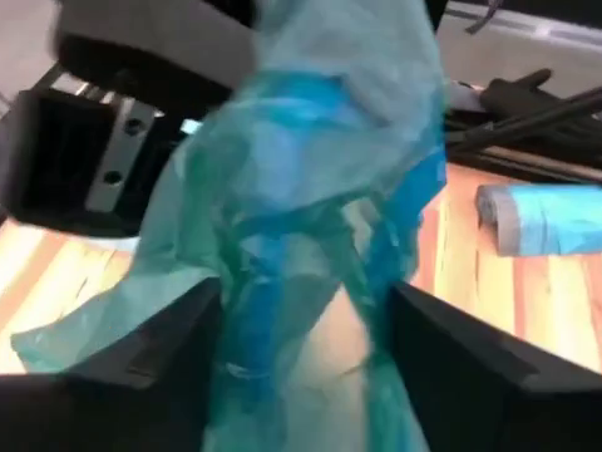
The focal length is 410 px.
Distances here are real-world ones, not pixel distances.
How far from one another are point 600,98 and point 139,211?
50.4 centimetres

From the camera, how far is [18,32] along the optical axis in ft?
6.280

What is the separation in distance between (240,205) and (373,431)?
7.0 cm

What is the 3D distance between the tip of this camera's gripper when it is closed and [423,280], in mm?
383

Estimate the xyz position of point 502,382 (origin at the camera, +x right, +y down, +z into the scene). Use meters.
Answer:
(0.031, 0.024, 0.063)

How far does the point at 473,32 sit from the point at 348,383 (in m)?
2.486

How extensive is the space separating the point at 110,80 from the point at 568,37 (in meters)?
2.738

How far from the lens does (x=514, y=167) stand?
1.820ft

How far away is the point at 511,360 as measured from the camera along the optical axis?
6.6cm

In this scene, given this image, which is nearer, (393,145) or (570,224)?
(393,145)

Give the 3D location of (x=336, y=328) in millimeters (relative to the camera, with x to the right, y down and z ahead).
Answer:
(9, 27, 106)

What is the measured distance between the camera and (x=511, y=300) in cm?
46.4

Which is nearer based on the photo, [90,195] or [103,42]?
[103,42]

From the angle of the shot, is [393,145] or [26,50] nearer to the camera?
[393,145]

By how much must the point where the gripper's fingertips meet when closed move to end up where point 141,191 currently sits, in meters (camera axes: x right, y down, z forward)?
(-0.062, -0.033, 0.038)

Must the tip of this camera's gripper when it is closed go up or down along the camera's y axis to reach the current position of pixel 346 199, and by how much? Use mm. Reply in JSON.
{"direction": "up", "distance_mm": 27}

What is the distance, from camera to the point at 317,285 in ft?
0.337

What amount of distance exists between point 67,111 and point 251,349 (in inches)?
3.82

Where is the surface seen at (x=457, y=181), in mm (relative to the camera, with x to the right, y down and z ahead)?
(205, -59, 553)

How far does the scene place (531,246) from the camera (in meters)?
0.493

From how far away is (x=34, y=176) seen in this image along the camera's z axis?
129 mm

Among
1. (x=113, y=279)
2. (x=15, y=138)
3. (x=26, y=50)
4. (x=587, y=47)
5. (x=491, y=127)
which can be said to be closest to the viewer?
(x=15, y=138)

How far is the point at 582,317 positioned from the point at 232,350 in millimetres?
490

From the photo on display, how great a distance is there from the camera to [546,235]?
49.1 cm

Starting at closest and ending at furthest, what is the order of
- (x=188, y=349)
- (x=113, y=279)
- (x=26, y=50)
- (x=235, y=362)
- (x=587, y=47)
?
1. (x=188, y=349)
2. (x=235, y=362)
3. (x=113, y=279)
4. (x=26, y=50)
5. (x=587, y=47)

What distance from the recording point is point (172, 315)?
79 mm

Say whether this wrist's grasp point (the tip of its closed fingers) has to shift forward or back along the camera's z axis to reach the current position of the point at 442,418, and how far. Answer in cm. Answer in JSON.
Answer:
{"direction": "back", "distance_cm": 2.9}
